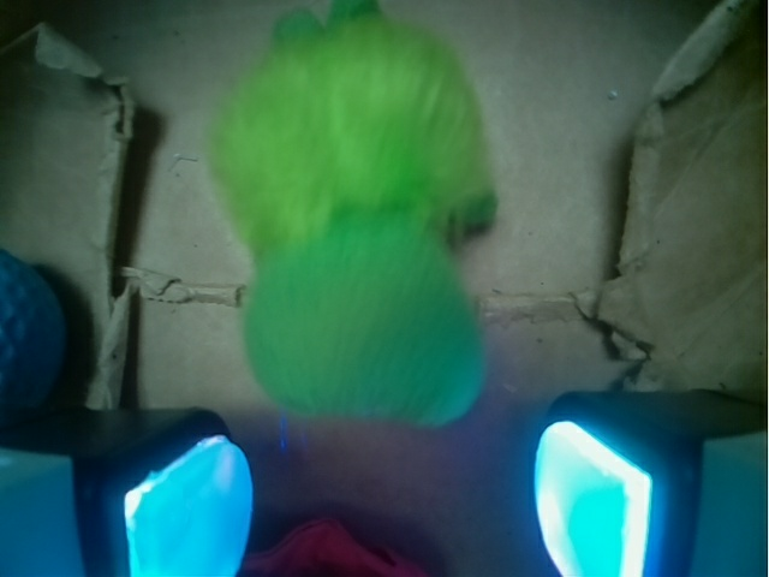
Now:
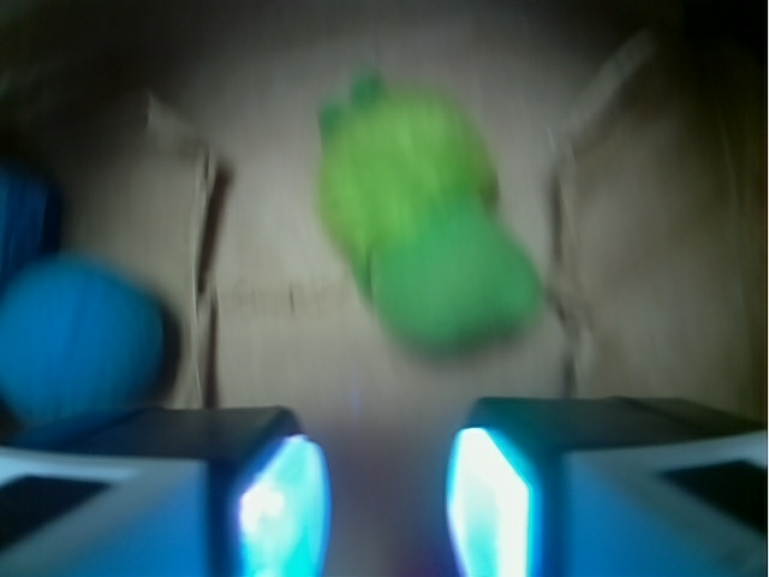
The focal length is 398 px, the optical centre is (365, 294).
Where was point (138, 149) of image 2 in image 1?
[43, 90]
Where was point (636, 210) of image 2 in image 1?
[732, 216]
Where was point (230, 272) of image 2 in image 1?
[155, 264]
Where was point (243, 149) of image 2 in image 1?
[178, 90]
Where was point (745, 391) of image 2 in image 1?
out of view
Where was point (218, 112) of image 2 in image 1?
[147, 36]
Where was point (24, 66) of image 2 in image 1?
out of view
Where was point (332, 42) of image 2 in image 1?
out of view
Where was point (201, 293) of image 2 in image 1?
[116, 292]
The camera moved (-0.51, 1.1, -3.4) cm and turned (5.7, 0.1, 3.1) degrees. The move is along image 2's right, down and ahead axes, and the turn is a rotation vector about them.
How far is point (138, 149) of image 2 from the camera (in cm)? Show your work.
In image 1: (43, 90)
Lens distortion: too large to triangulate
Estimated depth: about 12.1 cm
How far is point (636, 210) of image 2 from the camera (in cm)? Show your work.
In image 1: (732, 216)
Lens distortion: too large to triangulate
Estimated depth: about 10.4 cm
